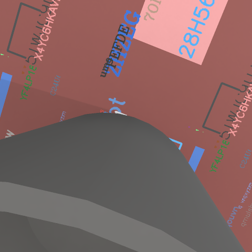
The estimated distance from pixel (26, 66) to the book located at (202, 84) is 0.055 m.
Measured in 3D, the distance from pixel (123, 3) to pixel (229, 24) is 0.032 m.
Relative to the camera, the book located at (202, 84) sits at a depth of 0.119 m.
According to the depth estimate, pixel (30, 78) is 0.125 m from the camera.
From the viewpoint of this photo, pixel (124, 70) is 0.121 m away.
